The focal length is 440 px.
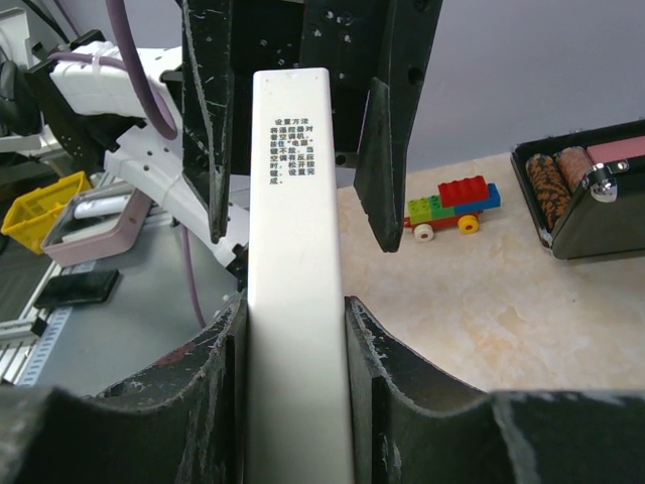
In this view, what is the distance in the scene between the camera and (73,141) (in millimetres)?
481

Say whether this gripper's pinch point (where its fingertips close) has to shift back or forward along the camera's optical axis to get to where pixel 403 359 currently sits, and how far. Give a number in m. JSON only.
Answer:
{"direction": "back", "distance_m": 0.057}

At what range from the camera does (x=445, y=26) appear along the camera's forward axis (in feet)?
2.147

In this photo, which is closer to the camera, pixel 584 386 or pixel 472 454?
pixel 472 454

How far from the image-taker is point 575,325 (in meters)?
0.508

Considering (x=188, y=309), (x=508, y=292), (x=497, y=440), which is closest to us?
(x=497, y=440)

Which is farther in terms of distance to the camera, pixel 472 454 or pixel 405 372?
pixel 405 372

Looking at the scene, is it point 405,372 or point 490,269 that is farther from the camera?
point 490,269

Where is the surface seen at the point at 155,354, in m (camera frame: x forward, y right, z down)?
(0.653, -0.254, 0.171)

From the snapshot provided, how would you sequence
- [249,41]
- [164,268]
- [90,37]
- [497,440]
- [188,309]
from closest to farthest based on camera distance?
[497,440] → [249,41] → [90,37] → [188,309] → [164,268]

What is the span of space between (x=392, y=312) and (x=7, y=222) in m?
2.491

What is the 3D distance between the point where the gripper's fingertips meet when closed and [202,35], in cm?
11.8

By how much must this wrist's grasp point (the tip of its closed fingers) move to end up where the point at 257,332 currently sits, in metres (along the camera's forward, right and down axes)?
(-0.027, -0.011, 0.004)

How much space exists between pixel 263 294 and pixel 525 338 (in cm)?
47.6

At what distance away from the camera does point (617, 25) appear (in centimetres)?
64.8

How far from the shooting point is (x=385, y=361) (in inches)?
3.57

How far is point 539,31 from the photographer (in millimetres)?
656

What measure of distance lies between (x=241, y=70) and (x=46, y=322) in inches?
30.11

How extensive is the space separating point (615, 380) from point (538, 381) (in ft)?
0.240

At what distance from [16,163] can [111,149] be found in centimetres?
305.0

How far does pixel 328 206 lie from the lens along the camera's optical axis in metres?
0.138

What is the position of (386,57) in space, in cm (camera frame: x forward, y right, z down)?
(19.7, 2.9, -8.3)

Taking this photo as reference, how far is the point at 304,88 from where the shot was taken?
0.159 meters

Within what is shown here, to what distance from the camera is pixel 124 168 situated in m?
0.504

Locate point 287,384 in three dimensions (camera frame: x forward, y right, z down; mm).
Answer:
(115, -9, 38)

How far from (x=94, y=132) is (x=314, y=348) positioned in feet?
1.511

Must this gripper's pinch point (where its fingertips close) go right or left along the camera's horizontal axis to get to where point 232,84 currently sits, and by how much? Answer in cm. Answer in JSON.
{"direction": "left", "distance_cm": 3.0}
